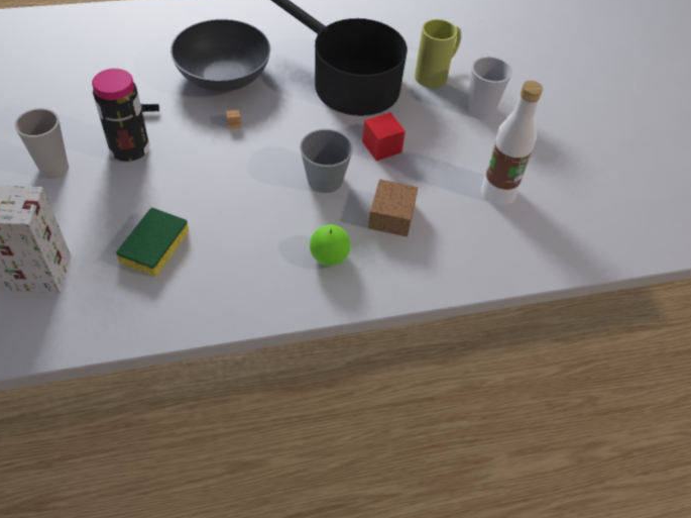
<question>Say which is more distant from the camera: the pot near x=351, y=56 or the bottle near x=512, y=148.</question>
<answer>the pot</answer>
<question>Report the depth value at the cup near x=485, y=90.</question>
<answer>1.28 meters</answer>
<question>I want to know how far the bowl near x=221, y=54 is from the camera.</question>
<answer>1.40 meters</answer>
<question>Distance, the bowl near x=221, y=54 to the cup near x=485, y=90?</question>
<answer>0.52 meters</answer>
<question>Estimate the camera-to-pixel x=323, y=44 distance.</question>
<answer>1.35 meters</answer>
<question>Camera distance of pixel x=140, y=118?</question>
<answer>1.18 meters</answer>
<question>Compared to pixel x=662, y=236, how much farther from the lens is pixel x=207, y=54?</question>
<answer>0.20 meters</answer>
